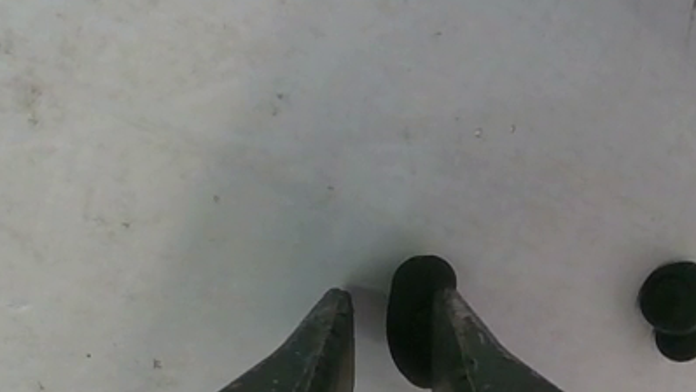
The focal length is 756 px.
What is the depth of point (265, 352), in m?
0.150
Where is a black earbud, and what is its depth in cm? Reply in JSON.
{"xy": [418, 317], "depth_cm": 15.5}
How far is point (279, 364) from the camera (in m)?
0.102
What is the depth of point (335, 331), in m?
0.125
